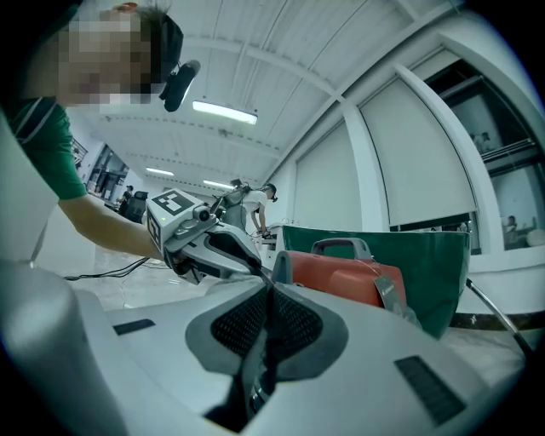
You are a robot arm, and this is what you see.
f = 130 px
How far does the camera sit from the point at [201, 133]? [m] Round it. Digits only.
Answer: 2.3
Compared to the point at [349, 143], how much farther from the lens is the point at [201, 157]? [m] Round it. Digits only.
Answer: 1.9
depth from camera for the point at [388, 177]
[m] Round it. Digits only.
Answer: 1.0
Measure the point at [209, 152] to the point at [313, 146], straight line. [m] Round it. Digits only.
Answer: 2.7
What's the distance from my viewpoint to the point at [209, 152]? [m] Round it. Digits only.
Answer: 3.2
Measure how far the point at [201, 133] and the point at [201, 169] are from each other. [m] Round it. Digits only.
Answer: 1.9
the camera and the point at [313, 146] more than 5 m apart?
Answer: no
